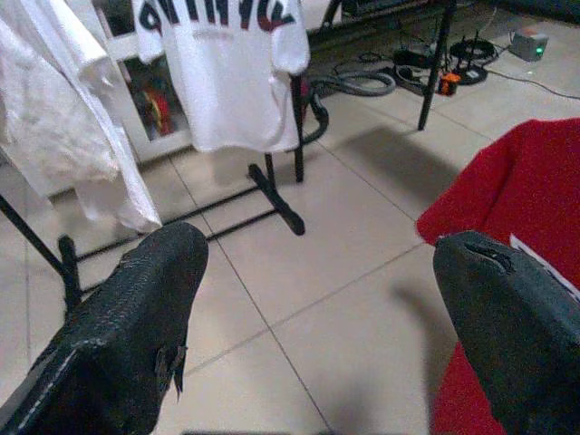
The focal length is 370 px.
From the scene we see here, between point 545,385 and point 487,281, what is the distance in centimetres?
2.1

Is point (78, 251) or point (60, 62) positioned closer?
point (60, 62)

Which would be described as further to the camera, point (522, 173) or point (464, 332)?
point (522, 173)

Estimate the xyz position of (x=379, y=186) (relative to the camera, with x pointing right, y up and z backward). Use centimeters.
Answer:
(28.1, 10.1, -120.6)

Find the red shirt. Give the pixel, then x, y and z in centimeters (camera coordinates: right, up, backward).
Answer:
[517,190], at (20.1, 2.4, -32.8)

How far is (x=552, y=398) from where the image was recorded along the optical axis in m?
0.061

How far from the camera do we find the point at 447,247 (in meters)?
0.093

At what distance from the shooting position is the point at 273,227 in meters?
1.113

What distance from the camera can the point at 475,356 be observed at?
8.3cm

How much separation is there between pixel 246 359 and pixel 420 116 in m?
1.067

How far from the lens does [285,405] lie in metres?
0.771

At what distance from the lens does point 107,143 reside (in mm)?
713

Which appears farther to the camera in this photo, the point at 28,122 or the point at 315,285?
the point at 315,285

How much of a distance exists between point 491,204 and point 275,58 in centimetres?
58.1

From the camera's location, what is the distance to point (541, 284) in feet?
0.222

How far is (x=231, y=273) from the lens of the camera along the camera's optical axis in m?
1.008

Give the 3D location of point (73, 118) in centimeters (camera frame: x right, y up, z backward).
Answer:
(-39.2, 17.8, -65.8)

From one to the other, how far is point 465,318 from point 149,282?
0.070m
